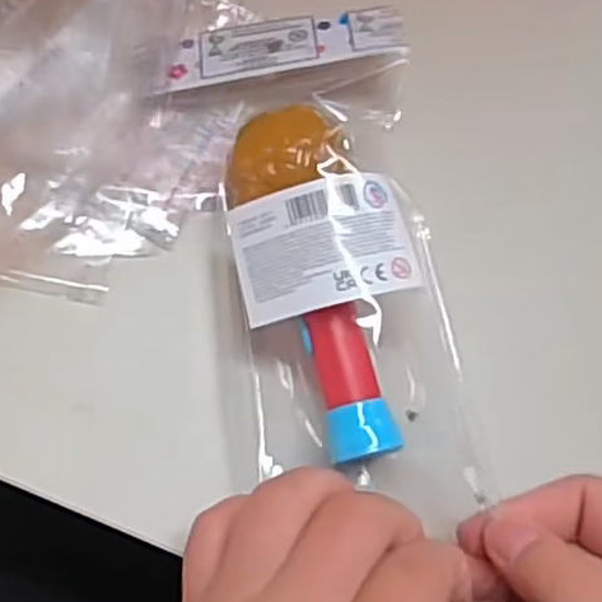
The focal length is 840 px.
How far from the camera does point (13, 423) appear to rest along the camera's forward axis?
28.6 centimetres

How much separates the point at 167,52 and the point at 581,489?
21.1 cm

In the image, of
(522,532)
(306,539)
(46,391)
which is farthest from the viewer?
(46,391)

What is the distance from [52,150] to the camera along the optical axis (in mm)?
309

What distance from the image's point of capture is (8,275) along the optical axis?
29.5 cm

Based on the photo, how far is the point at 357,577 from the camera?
228 mm

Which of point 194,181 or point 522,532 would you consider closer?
point 522,532

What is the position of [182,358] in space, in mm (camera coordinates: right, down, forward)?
(-43, 21, 300)

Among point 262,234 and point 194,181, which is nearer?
point 262,234

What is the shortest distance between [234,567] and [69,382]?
9.9 cm

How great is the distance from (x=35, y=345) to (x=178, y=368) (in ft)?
0.171

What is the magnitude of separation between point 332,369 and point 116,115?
0.425 feet

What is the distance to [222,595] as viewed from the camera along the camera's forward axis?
231 millimetres

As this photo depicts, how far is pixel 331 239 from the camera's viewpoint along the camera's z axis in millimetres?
268

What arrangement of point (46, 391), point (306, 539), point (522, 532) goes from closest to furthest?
point (306, 539), point (522, 532), point (46, 391)

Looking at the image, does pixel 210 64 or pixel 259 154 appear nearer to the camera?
pixel 259 154

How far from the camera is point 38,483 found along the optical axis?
28.0cm

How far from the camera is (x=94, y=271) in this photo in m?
0.301

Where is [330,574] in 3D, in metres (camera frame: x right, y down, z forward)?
(0.007, 0.073, 0.226)

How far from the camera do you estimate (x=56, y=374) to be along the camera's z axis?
29.4 centimetres

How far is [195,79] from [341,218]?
88 mm

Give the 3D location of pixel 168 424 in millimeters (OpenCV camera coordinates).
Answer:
(-47, 44, 295)

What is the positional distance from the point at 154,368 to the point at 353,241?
8.7 centimetres
